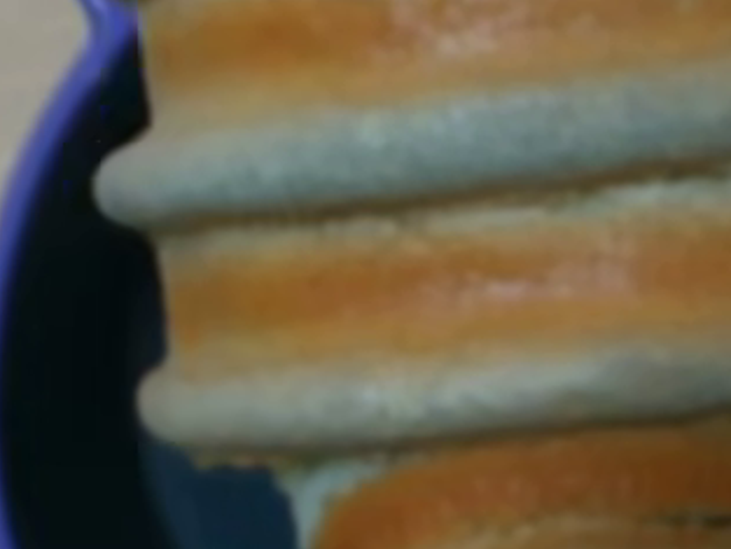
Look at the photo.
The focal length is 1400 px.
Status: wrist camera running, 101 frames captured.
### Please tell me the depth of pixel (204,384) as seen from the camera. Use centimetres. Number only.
8.7

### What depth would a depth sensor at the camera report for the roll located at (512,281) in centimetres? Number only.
7.9

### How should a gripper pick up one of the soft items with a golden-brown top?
Grip it gently so that it doesn't get squashed.

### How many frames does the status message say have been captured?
101 frames

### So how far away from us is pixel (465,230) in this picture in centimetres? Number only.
7.9

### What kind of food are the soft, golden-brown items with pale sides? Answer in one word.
Bread

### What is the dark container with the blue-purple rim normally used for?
It is normally used for holding things such as food.

